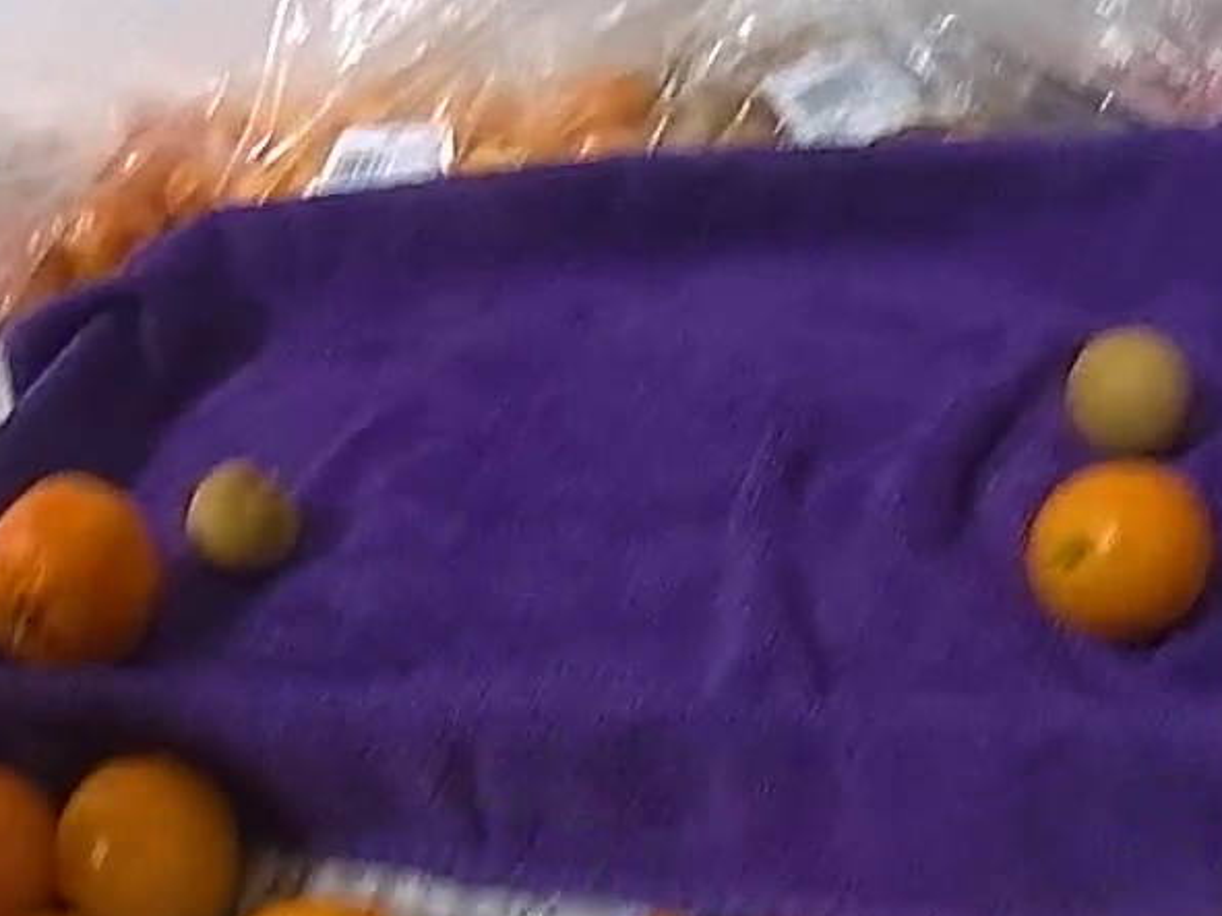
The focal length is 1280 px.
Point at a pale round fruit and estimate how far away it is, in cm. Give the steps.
Pixel: (1129, 387)
Edges: (1068, 397), (1194, 388)
Size in the image = sqrt((1194 - 1068)^2 + (397 - 388)^2) = 126 px
Actual size: about 2.7 cm
Depth = focal length * actual size / size in the image = 1280 * 2.7 / 126 = 27.4 cm
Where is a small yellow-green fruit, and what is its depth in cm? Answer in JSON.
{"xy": [240, 511], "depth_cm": 26.8}
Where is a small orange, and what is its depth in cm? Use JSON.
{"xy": [1119, 546], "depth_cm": 21.4}
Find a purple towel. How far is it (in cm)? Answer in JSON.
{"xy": [737, 522], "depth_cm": 26.0}
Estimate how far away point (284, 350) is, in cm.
36.2
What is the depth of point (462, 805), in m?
0.201
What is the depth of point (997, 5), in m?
0.358
